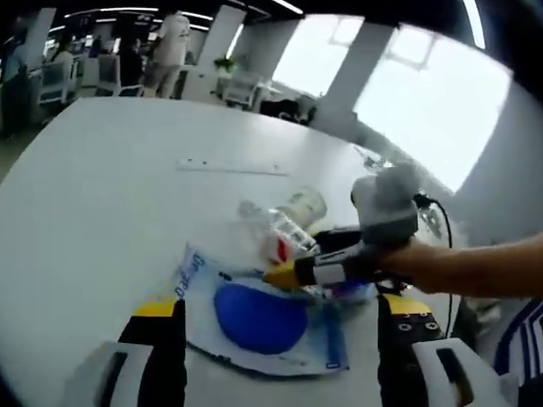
**Question:** how far away is point (265, 124) from the camera in this shot
(Unit: cm) A rough figure will do. Return JSON.
**Answer:** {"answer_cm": 91}

**Question:** how far away is point (153, 119) from the camera in this shot
(Unit: cm) A rough figure will do. Return JSON.
**Answer:** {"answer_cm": 54}

**Question:** how far away is point (282, 247) from the camera in this shot
(Unit: cm) A rough figure will do. Return JSON.
**Answer:** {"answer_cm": 27}

**Question:** how far away is point (355, 106) from the camera in this shot
(Unit: cm) A rough figure will do. Return JSON.
**Answer:** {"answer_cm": 255}

**Question:** how far away is point (261, 94) from the camera in this shot
(Unit: cm) A rough figure will do. Return JSON.
**Answer:** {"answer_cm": 283}

